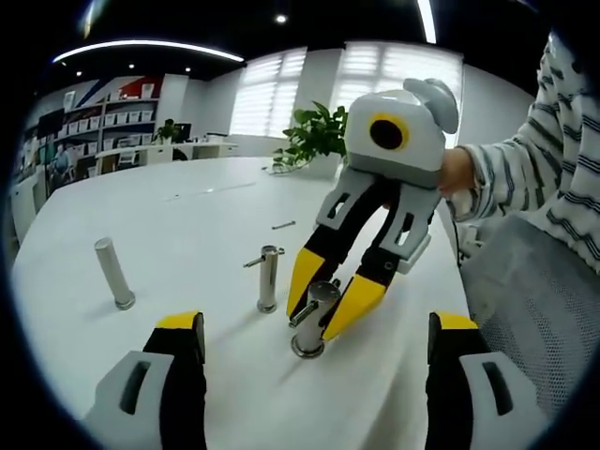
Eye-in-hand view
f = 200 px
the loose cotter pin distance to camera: 35.1 centimetres
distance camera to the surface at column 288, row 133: 82.9 centimetres
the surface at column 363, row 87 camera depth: 210.8 centimetres
